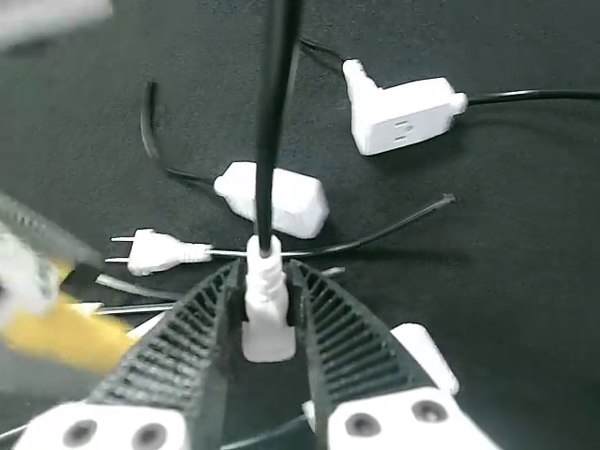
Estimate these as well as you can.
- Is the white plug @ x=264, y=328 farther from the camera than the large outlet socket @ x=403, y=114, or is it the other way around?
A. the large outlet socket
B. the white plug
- A. the large outlet socket
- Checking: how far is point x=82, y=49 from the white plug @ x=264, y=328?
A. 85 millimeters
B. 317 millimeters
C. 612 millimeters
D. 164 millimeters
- B. 317 millimeters
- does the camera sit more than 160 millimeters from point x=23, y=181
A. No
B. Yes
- B. Yes
